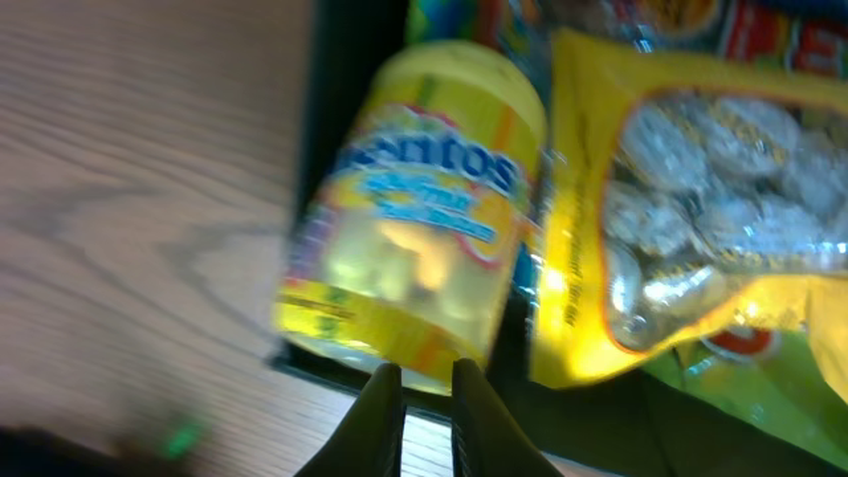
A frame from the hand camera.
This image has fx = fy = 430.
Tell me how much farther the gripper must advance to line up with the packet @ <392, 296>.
Around 11 mm

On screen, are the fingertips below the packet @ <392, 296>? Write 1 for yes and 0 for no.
1

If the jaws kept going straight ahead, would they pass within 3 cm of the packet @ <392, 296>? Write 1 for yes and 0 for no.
1

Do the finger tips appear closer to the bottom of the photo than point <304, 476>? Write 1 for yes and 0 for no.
0

